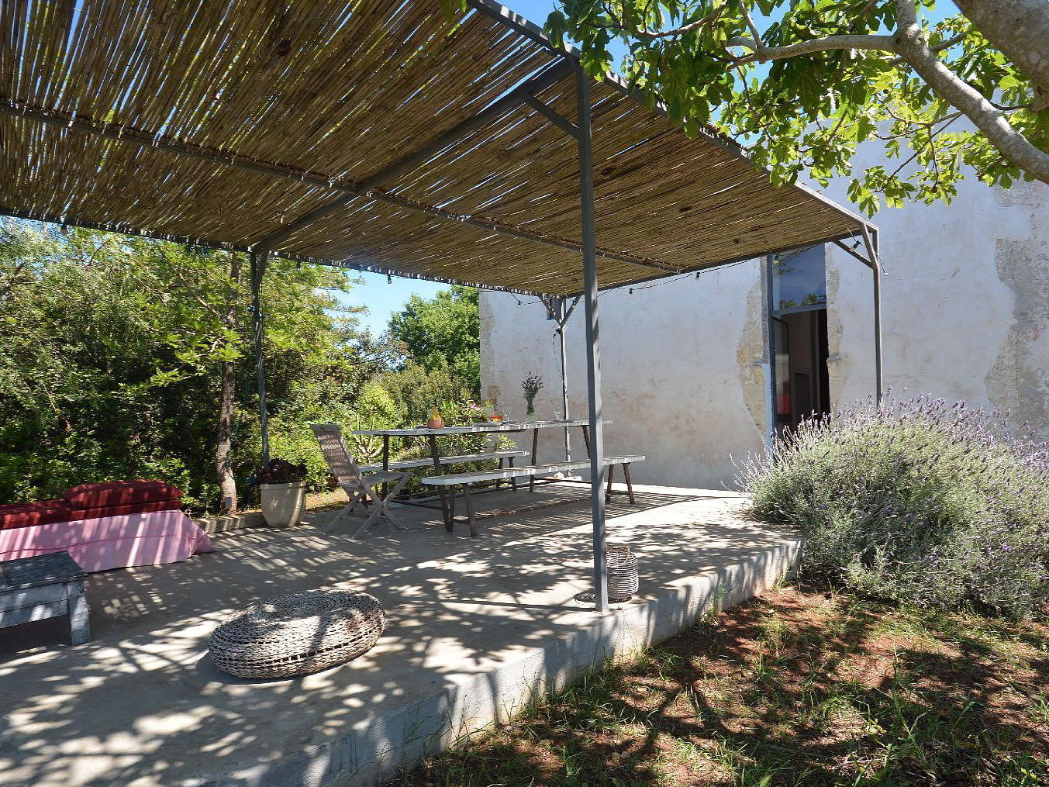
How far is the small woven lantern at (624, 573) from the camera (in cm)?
322.5
